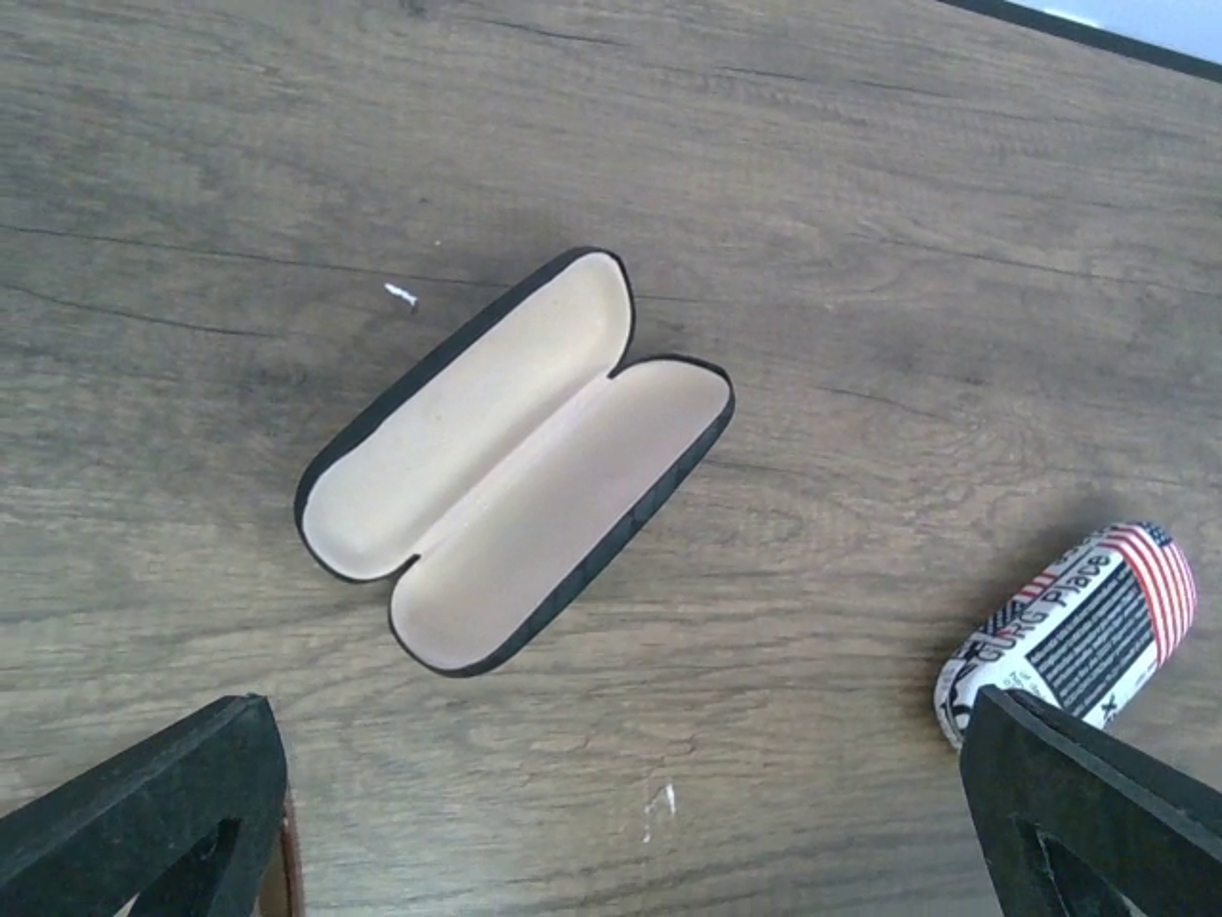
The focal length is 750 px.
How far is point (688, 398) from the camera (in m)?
0.299
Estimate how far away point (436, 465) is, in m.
0.290
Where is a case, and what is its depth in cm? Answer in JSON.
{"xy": [493, 478], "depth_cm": 30.0}
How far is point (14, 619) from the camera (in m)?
0.247
